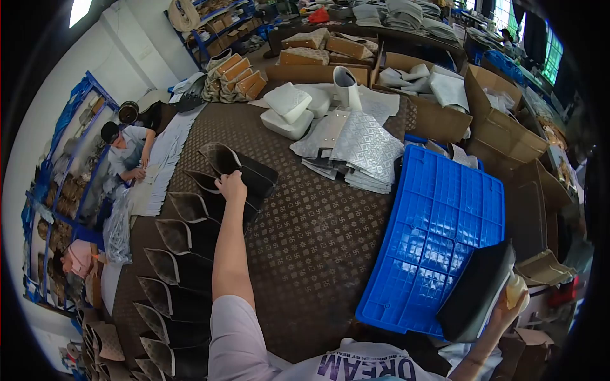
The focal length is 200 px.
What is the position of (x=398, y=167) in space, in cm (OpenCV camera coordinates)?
(40.6, -12.1, 73.8)

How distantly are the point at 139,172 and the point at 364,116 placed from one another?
4.981 ft

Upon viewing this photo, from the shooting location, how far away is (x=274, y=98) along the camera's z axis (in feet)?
2.872

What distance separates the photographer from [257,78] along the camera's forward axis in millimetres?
1144

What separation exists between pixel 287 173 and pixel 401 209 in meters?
0.487

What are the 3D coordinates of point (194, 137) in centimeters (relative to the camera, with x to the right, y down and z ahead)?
(-72.1, -40.0, 114.5)

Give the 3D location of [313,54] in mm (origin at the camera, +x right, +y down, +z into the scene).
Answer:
(84, -940, 1038)

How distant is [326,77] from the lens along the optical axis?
1028 millimetres

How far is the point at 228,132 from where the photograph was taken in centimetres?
107.2

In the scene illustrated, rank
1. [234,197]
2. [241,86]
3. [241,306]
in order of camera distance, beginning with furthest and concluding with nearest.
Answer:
1. [241,86]
2. [234,197]
3. [241,306]

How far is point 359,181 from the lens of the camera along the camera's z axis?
28.78 inches

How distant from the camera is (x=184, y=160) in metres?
1.063

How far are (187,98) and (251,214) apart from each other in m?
1.155

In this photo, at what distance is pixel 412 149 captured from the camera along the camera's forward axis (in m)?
0.698

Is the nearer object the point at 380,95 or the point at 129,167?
the point at 380,95

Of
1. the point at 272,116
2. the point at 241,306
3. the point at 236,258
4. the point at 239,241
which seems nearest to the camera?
the point at 241,306

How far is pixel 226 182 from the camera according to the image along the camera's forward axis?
555mm

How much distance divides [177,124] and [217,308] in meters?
1.549

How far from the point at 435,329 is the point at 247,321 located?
61.5 cm

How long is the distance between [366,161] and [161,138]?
5.078 ft

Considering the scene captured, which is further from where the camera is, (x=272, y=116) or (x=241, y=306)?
(x=272, y=116)

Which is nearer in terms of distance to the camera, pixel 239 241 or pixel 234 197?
pixel 239 241

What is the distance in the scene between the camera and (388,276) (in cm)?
54.3
